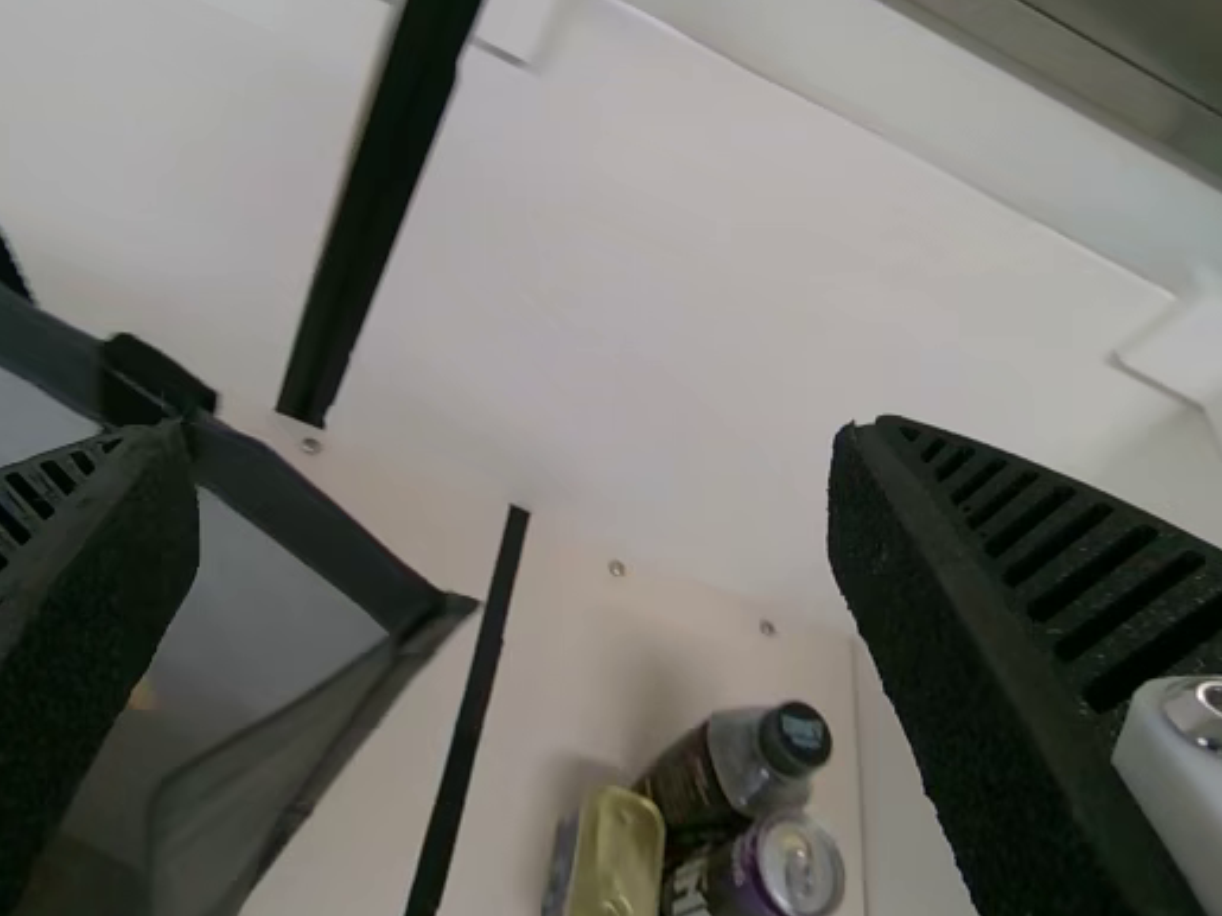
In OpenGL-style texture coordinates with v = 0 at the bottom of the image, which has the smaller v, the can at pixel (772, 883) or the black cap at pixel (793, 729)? the can
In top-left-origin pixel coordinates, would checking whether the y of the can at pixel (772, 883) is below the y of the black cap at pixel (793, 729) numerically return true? no
